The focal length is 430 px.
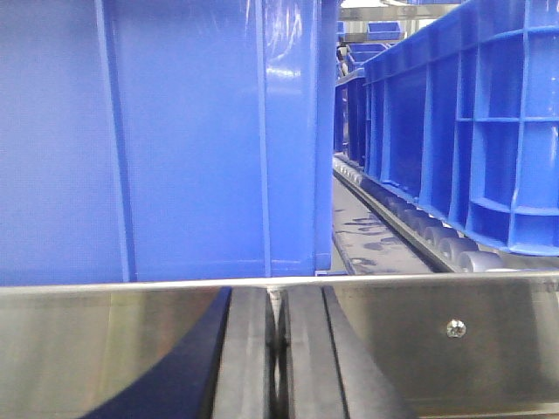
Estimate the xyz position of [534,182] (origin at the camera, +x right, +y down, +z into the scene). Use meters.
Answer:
(0.159, -0.006, 0.257)

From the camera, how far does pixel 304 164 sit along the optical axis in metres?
0.225

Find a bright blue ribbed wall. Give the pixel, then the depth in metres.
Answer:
(175,140), 0.220 metres

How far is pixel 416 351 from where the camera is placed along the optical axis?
21.5 cm

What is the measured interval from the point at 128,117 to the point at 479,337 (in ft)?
0.679

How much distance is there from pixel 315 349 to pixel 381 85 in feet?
1.558

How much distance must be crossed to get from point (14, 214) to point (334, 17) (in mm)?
197

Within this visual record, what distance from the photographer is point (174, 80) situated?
8.44 inches

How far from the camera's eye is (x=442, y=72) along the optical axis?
0.347 m

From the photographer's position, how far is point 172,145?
0.724 feet

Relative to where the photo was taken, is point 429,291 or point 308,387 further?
point 429,291

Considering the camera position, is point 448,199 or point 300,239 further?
point 448,199

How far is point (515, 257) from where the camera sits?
27.0 cm

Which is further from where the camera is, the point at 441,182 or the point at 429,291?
the point at 441,182

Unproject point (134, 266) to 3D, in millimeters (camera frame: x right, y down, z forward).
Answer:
(-71, 40, 228)

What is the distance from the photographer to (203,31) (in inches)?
8.24

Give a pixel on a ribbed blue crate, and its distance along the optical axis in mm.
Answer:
(489, 130), 272 mm

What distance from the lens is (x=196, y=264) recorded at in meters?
0.235

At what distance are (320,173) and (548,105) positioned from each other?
0.135m
